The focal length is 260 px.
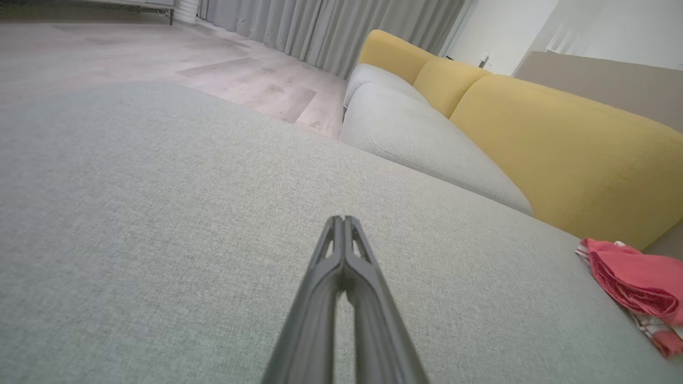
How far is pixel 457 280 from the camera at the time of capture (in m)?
0.249

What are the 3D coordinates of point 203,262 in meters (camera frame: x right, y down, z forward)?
(-0.092, 0.040, 0.173)

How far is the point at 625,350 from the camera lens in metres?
0.267

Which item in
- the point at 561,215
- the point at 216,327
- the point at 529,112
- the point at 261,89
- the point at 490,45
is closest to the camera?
the point at 216,327

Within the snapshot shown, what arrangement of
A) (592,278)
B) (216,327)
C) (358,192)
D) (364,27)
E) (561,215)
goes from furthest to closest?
1. (364,27)
2. (561,215)
3. (592,278)
4. (358,192)
5. (216,327)

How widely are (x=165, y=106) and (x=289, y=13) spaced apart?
356.6cm

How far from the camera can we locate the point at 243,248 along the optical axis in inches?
7.53

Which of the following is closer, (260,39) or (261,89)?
(261,89)

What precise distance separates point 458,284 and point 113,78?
1.553 meters

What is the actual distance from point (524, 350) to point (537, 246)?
22.1 cm

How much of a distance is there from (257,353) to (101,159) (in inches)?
8.08

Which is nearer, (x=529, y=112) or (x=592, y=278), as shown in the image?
(x=592, y=278)

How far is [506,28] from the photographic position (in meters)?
1.895

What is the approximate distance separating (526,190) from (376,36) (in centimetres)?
227.6

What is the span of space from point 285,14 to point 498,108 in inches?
119.54

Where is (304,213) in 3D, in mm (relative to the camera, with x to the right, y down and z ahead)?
(-34, 10, 243)

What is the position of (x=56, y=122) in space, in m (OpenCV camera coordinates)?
(-0.269, -0.076, 0.231)

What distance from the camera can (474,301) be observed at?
236 mm

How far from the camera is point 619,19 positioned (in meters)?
1.291

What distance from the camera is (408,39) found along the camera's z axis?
3.166 metres

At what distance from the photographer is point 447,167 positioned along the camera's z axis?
68.2 cm

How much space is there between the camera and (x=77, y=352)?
117 mm
